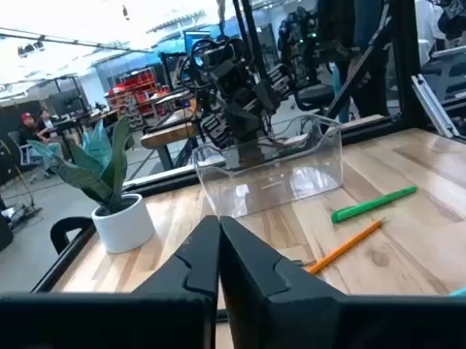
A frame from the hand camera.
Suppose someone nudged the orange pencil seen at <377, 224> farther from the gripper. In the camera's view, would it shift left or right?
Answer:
Right.
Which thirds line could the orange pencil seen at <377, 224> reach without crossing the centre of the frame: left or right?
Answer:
Right.
